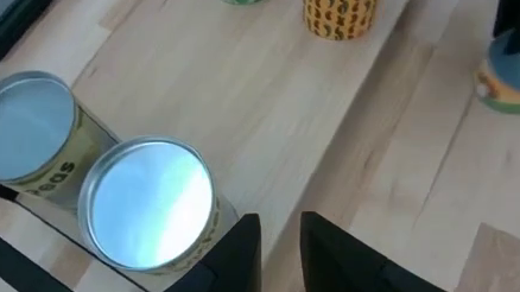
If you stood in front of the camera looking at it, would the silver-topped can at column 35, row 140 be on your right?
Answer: yes
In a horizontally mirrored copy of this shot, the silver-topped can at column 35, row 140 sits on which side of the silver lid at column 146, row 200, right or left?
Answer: right
